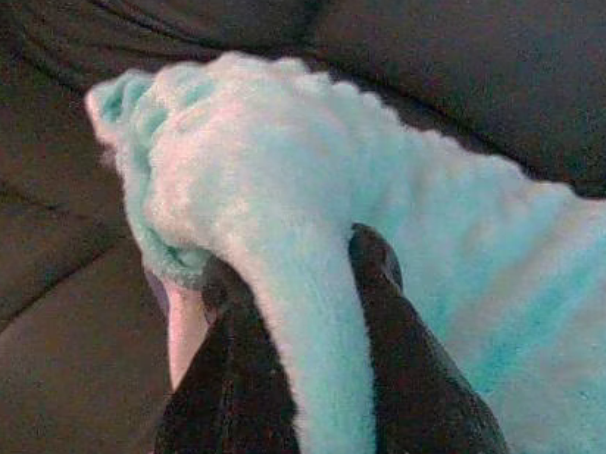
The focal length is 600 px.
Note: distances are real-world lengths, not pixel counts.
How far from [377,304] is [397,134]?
0.243ft

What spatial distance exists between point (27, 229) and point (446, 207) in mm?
575

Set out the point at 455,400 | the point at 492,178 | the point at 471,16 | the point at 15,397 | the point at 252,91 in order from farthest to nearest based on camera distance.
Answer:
the point at 471,16 → the point at 15,397 → the point at 492,178 → the point at 252,91 → the point at 455,400

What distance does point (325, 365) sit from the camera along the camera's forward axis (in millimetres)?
64

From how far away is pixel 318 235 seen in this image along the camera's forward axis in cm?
7.5

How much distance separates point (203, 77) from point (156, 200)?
0.134 ft

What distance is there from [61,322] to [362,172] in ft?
1.650

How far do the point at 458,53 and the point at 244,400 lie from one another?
89.0 centimetres

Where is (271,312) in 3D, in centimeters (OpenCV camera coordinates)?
(-0.4, 1.0, 6.7)

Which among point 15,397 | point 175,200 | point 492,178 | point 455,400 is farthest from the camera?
point 15,397

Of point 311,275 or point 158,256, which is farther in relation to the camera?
point 158,256

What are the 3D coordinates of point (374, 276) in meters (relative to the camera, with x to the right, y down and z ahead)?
(0.009, 0.006, 0.077)

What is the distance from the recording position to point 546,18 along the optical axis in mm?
853

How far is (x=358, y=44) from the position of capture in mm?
913

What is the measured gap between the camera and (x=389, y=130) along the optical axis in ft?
0.449

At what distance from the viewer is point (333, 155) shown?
0.355 feet

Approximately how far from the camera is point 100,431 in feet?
1.655

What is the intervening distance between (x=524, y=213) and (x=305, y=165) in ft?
0.236

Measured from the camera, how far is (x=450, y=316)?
0.395 feet

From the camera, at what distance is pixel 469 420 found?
0.062 metres

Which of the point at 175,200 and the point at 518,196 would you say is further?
the point at 518,196

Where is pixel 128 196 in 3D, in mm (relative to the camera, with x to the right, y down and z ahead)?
(-33, -6, 111)
